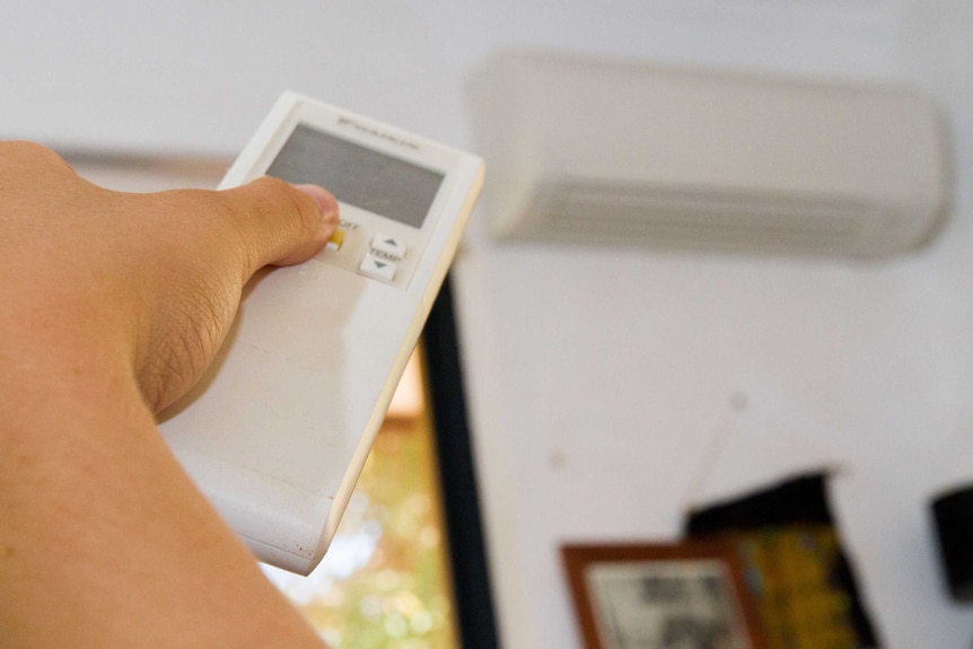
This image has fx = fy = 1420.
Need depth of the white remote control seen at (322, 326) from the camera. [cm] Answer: Around 40.3 centimetres
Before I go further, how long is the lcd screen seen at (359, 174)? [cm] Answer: Around 5.0 centimetres
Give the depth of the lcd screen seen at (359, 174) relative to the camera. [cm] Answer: Around 45.2 centimetres
